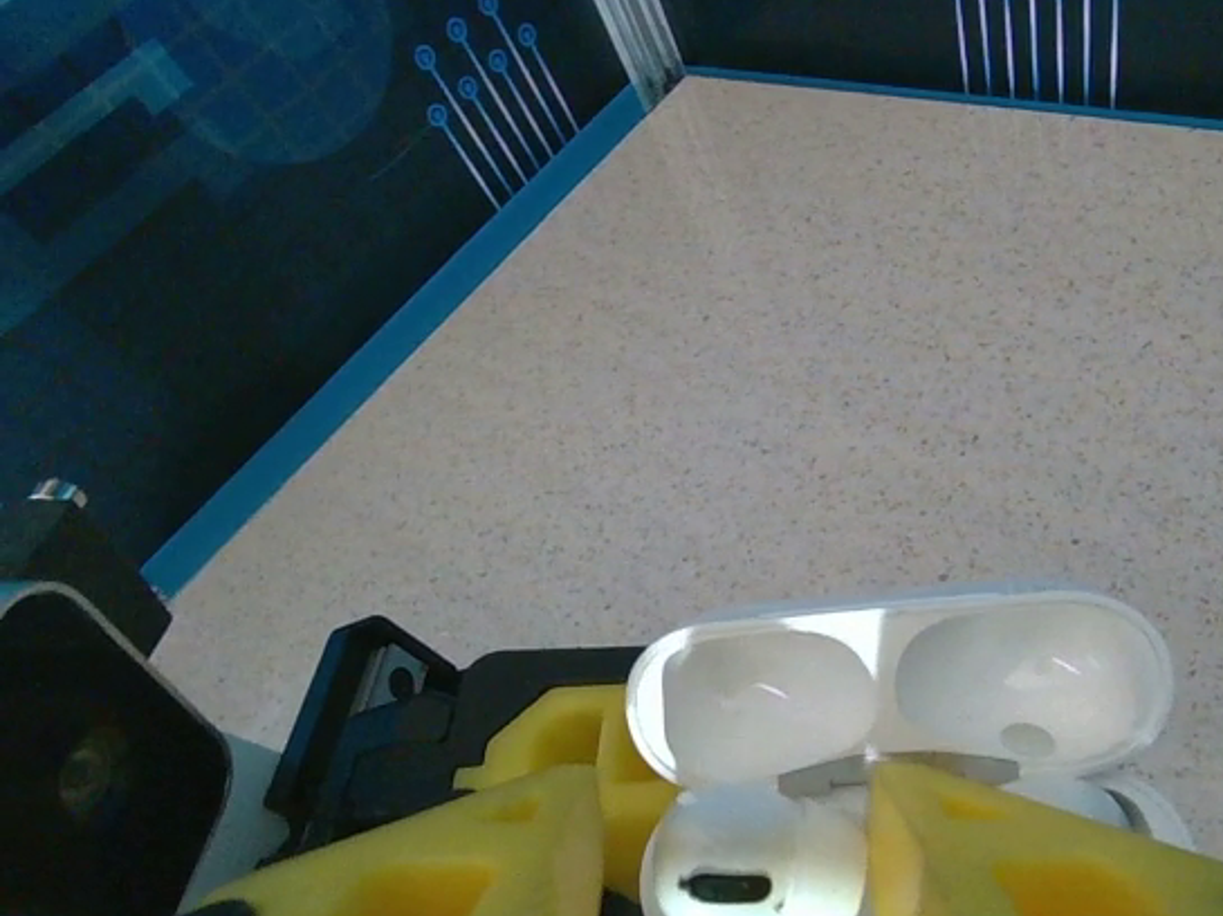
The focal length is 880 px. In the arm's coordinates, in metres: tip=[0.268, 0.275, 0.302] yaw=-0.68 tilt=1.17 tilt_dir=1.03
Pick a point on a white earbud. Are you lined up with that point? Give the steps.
White earbud: at (730, 883)
Where the gripper would land if lowered vertically: (743, 818)
Gap right in the picture ≈ -0.002 m
Gap up in the picture ≈ -0.007 m
Picture right, in the arm's axes = (cos(yaw), sin(yaw)) = (cos(-0.68), sin(-0.68)) = (0.778, -0.629)
Picture up, in the arm's axes = (-sin(yaw), cos(yaw)) = (0.629, 0.778)
Move = gap right × picture right + gap up × picture up = -0.002 × (0.778, -0.629) + (-0.007) × (0.629, 0.778) = (-0.006, -0.004) m
Target = tip + move = (0.268, 0.275) + (-0.006, -0.004) = (0.262, 0.271) m
Distance to move = √((-0.006)² + (-0.004)²) = 0.007 m
Lined up (within 0.02 m)? 0.007 < 0.02, so yes
